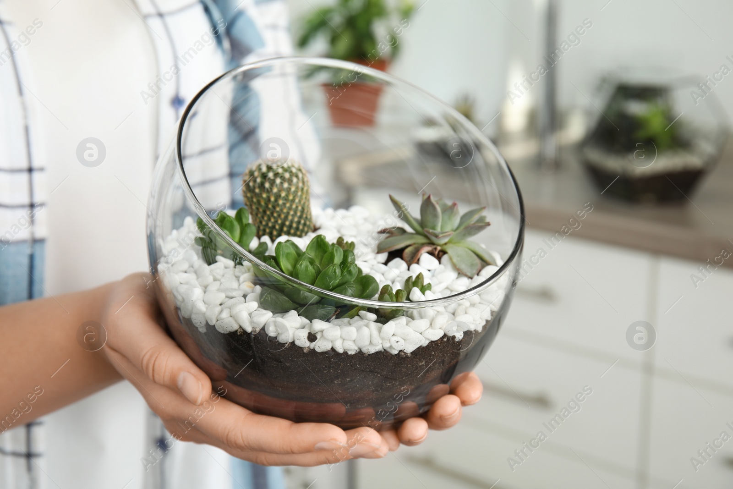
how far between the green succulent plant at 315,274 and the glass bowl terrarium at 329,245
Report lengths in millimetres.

About 27 mm

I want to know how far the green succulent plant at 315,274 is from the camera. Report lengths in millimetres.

About 452 mm

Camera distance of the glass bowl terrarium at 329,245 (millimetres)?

About 475 mm

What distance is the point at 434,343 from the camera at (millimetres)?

About 464 mm

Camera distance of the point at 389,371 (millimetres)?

About 463 mm

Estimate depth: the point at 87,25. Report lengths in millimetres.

About 629 mm

